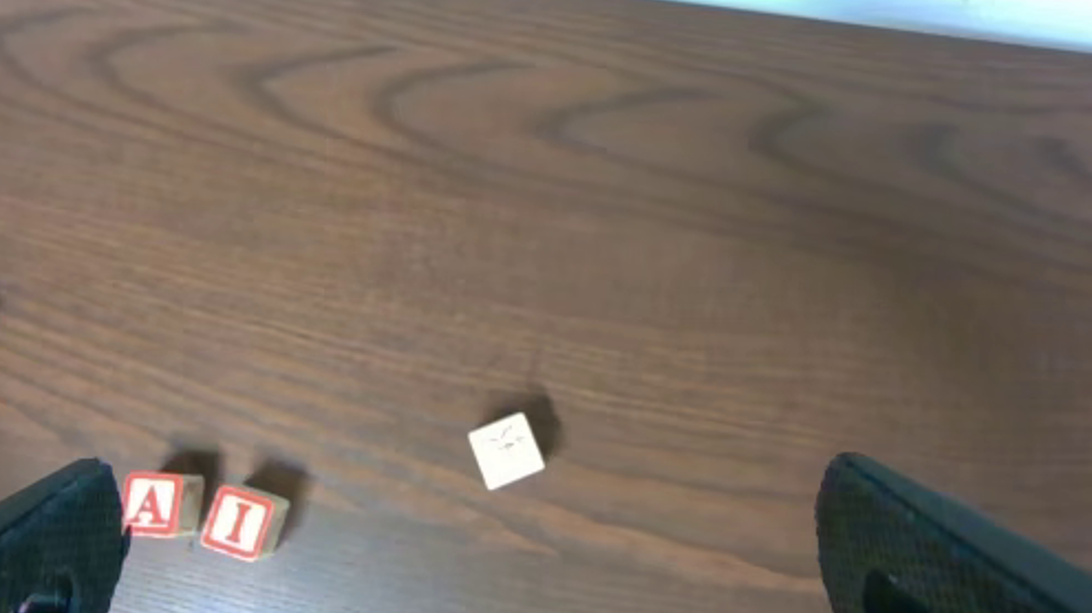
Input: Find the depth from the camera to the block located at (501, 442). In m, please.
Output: Around 0.365 m.
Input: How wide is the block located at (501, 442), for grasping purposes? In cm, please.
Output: About 3.1 cm, judging by the image.
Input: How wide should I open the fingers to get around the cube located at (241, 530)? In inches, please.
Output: roughly 1.5 in
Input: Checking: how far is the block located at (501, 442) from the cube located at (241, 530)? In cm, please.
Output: Best guess: 13.9 cm.
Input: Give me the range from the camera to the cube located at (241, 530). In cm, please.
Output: 36.0 cm from the camera.
